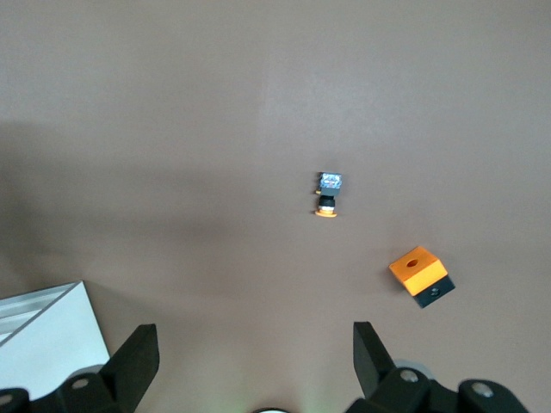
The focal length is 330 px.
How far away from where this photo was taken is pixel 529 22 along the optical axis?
1.821 ft

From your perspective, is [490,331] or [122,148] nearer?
[122,148]

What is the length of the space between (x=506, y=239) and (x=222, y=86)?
604 mm

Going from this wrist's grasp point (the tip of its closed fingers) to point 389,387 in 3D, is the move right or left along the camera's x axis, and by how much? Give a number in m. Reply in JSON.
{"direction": "right", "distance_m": 0.045}

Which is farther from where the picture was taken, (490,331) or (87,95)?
(490,331)

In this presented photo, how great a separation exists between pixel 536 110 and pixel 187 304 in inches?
28.88

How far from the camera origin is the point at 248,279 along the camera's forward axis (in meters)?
0.64

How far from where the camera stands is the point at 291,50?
0.55m

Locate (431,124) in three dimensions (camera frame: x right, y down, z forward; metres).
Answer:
(0.273, -0.148, 0.587)

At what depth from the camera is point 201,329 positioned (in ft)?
2.16

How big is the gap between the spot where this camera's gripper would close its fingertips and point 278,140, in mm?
458

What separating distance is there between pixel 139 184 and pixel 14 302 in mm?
315

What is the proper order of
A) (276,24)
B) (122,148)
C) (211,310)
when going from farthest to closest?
(211,310) > (122,148) > (276,24)

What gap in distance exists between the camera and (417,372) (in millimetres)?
105

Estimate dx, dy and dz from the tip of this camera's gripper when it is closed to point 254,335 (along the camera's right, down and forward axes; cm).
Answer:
(-3.6, 19.7, 50.1)

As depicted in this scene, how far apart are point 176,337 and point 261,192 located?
1.113ft

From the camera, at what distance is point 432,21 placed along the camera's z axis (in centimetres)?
55.0

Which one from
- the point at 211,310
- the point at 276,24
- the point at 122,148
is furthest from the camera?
the point at 211,310

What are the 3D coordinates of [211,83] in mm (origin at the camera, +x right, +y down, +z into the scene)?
(-112, -211, 562)

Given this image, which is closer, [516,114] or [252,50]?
[252,50]

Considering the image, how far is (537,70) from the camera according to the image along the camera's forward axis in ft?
1.88

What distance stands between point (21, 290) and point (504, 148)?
0.94m

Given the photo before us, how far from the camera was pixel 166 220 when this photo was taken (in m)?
0.61

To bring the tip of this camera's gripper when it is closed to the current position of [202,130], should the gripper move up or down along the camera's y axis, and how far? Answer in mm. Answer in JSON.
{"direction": "up", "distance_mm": 194}

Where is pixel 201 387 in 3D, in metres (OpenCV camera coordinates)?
(-0.157, 0.374, 0.687)

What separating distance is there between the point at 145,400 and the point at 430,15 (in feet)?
2.98

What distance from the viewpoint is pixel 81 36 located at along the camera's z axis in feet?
1.77
